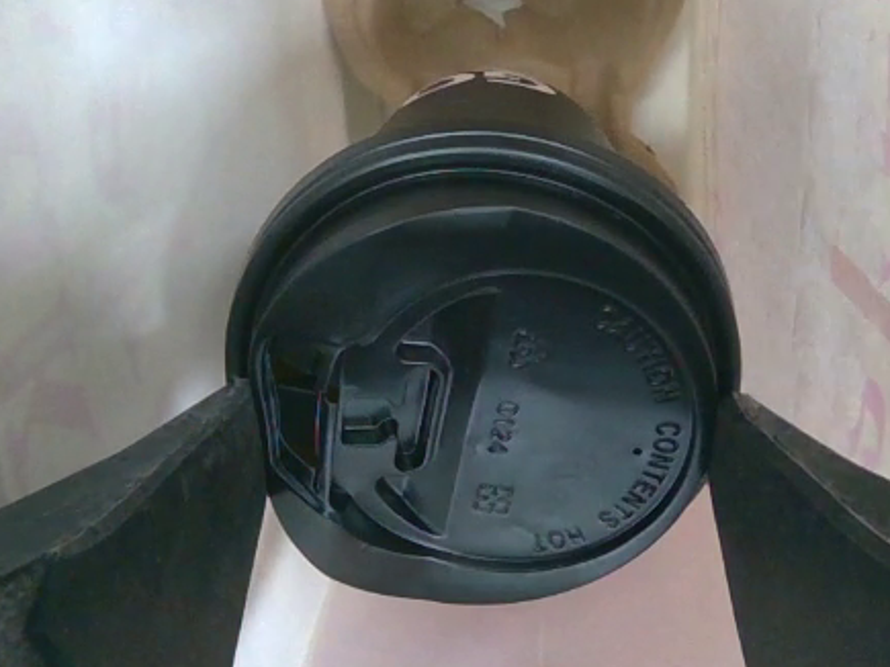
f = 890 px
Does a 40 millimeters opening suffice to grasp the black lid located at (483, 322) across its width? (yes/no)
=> No
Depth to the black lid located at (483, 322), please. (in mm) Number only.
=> 132
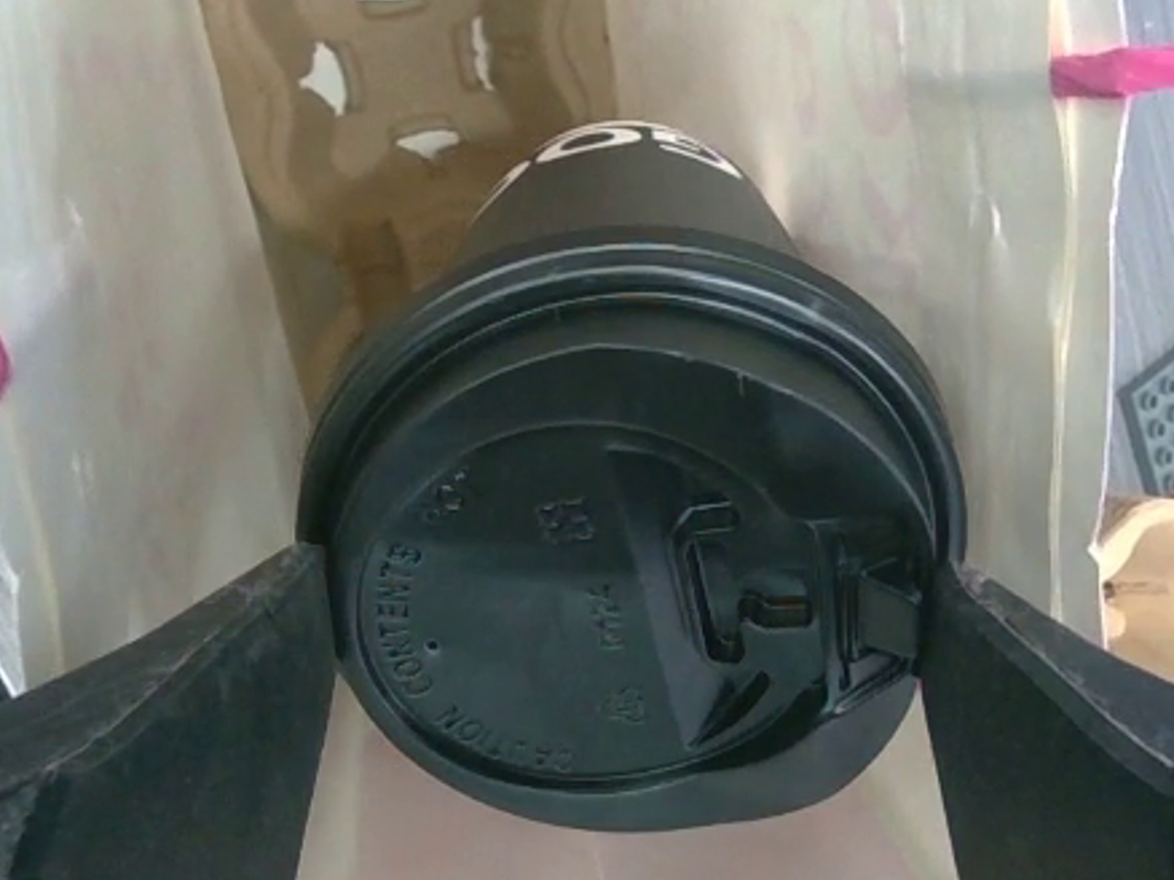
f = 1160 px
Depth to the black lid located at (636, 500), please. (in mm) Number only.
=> 135
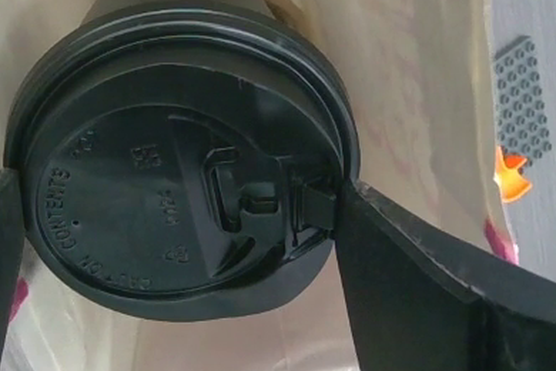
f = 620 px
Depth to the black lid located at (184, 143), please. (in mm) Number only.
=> 135
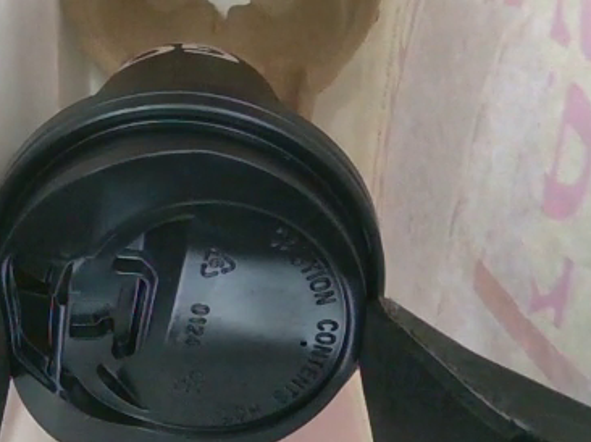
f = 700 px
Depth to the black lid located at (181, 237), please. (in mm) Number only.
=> 132
